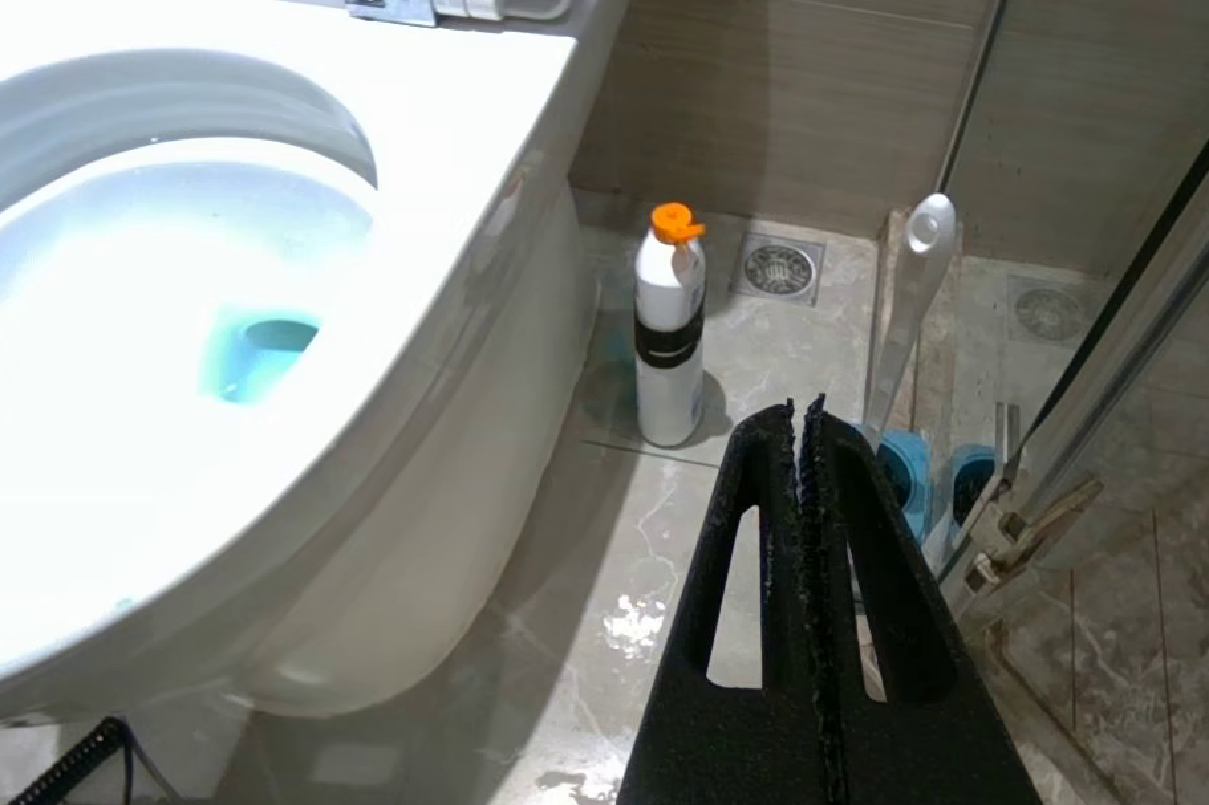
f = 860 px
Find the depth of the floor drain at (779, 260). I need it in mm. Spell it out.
One thousand eighteen millimetres.
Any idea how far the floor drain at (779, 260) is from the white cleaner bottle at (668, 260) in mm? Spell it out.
Three hundred seventy-six millimetres.
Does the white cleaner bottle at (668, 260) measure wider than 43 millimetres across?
Yes.
